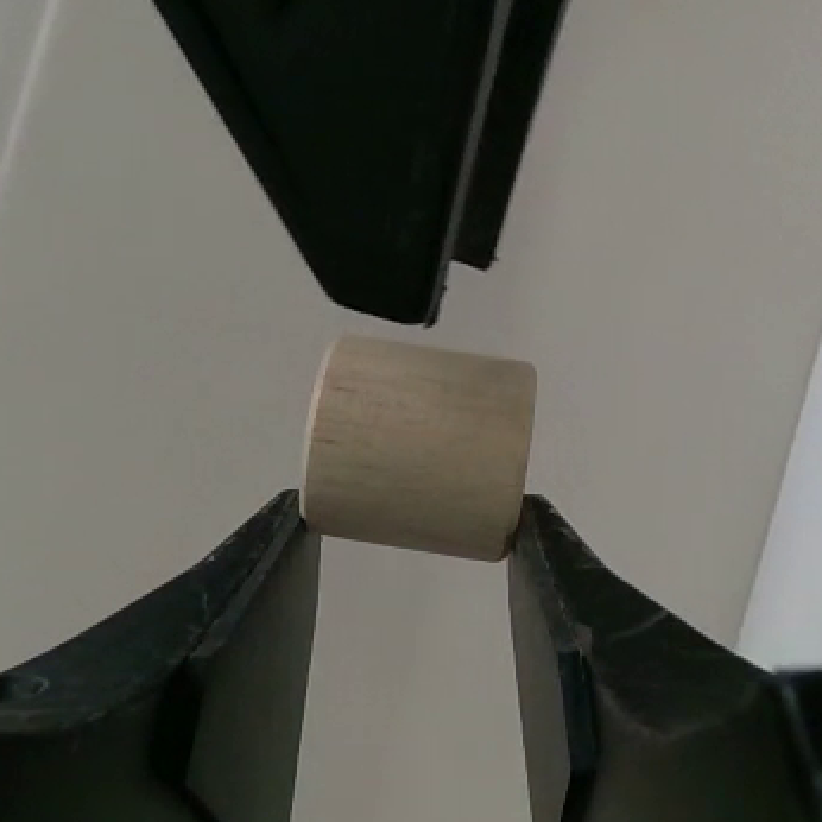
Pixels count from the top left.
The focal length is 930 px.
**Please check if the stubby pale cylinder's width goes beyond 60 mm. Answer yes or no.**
No.

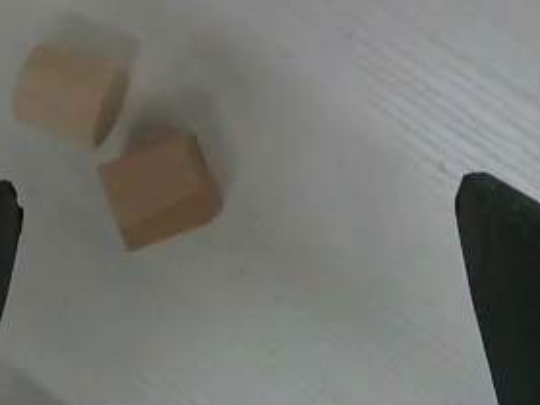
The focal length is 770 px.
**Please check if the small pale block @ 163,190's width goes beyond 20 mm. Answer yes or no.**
Yes.

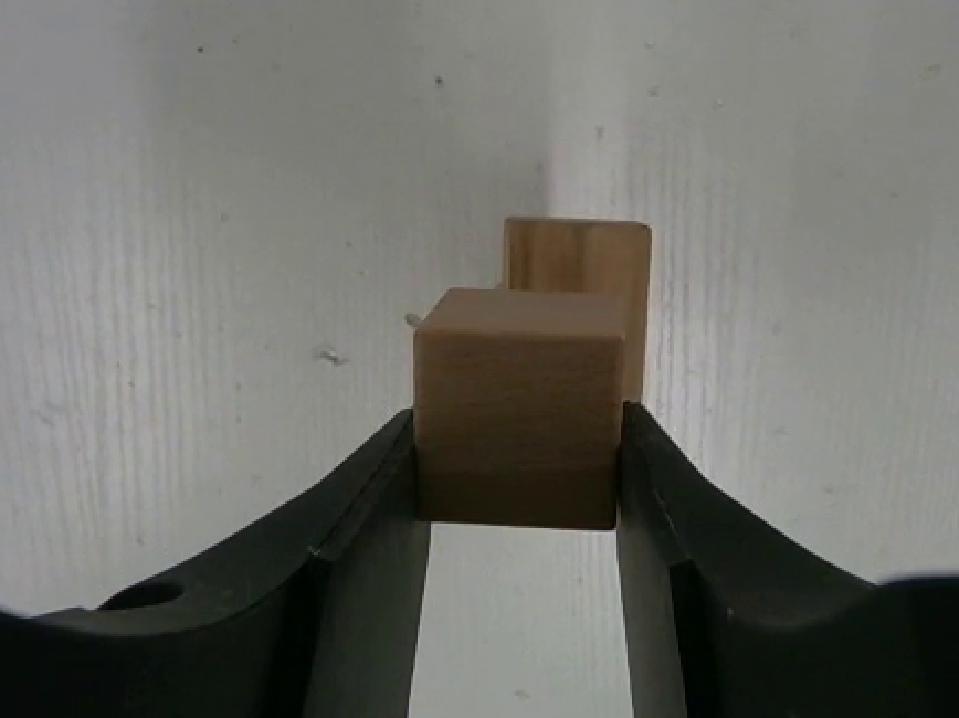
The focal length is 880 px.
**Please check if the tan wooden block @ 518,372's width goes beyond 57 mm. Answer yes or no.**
No.

